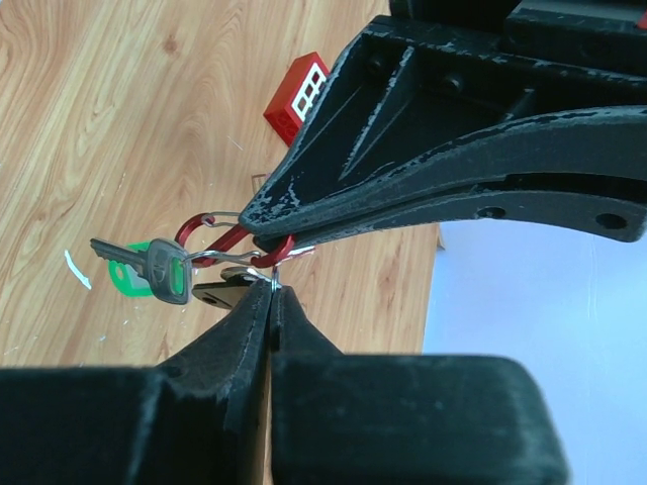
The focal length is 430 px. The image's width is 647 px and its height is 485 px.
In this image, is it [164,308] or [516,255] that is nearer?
[164,308]

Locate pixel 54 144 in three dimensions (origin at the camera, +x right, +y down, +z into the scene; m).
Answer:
(-0.189, -0.068, 0.288)

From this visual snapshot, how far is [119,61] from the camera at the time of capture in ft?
1.08

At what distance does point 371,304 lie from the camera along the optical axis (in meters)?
0.63

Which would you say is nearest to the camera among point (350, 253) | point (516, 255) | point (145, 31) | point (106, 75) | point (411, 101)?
point (411, 101)

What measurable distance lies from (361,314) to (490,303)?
26.5cm

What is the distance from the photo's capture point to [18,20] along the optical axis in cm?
27.2

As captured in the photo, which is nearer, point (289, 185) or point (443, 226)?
point (289, 185)

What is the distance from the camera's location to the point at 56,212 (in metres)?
0.29

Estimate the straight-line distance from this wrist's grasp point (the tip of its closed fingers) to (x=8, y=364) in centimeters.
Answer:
22.7

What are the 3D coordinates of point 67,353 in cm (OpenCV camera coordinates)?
(-18.2, 7.9, 29.3)

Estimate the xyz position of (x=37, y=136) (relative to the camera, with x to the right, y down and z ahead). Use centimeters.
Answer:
(-19.6, -7.2, 28.0)

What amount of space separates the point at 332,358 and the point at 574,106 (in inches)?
4.41

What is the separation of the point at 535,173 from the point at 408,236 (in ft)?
2.00

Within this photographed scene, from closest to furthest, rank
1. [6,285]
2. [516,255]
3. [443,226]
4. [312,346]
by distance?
1. [312,346]
2. [6,285]
3. [516,255]
4. [443,226]

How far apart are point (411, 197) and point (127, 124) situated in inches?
11.01

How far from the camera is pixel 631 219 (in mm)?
127

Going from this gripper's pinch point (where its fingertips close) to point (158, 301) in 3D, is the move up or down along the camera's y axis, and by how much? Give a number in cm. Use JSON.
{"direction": "down", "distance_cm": 3.2}

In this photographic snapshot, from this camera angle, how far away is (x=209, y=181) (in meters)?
0.40

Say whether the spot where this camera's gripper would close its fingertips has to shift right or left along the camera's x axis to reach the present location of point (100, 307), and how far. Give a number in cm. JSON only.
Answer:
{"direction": "left", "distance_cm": 15.0}

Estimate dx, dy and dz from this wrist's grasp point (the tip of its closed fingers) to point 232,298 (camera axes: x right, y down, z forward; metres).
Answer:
(-0.015, 0.003, 0.004)

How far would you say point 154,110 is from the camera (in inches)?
13.89

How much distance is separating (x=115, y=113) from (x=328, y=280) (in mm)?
313

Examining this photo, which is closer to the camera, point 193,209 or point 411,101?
point 411,101

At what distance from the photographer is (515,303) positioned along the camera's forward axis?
72.2cm

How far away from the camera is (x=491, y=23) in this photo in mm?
140

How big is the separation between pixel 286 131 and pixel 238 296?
34.6cm
